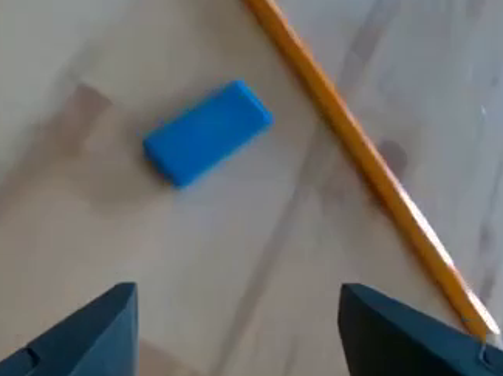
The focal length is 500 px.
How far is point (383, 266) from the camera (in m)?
0.174
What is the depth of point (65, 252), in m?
0.142
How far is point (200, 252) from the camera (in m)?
0.154
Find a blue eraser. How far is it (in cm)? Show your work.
Location: (208, 133)
Opposite edges: (189, 109), (224, 158)
Apparent size = sqrt((224 - 189)^2 + (158 - 109)^2) = 60 px
Actual size ≈ 2.0 cm
Depth = focal length * actual size / apparent size = 500 * 2.0 / 60 = 16.7 cm
